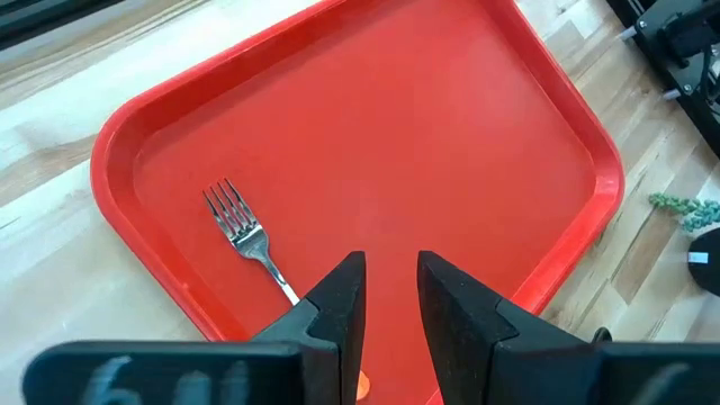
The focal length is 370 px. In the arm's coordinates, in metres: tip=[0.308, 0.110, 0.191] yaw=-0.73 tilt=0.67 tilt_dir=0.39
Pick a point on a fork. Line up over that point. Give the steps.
Fork: pixel (250, 234)
Spot straight below the gripper: (294, 286)
Gap right in the picture ≈ -0.037 m
Gap up in the picture ≈ 0.040 m
Picture right, in the arm's axes = (cos(yaw), sin(yaw)) = (cos(-0.73), sin(-0.73)) = (0.745, -0.667)
Picture up, in the arm's axes = (-sin(yaw), cos(yaw)) = (0.667, 0.745)
Move = gap right × picture right + gap up × picture up = -0.037 × (0.745, -0.667) + 0.040 × (0.667, 0.745) = (-0.001, 0.054) m
Goal = tip + move = (0.308, 0.110) + (-0.001, 0.054) = (0.307, 0.164) m
Distance to move = √((-0.001)² + 0.054²) = 0.054 m
Lined up before the move (within 0.02 m)? 0.054 ≥ 0.02, so no
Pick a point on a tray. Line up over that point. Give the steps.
Tray: pixel (473, 135)
Spot straight below the gripper: (294, 286)
Gap right in the picture ≈ 0.179 m
Gap up in the picture ≈ 0.156 m
Picture right, in the arm's axes = (cos(yaw), sin(yaw)) = (cos(-0.73), sin(-0.73)) = (0.745, -0.667)
Picture up, in the arm's axes = (-sin(yaw), cos(yaw)) = (0.667, 0.745)
Move = gap right × picture right + gap up × picture up = 0.179 × (0.745, -0.667) + 0.156 × (0.667, 0.745) = (0.237, -0.003) m
Goal = tip + move = (0.308, 0.110) + (0.237, -0.003) = (0.545, 0.107) m
Distance to move = √(0.237² + (-0.003)²) = 0.237 m
Lined up before the move (within 0.02 m)? 0.237 ≥ 0.02, so no
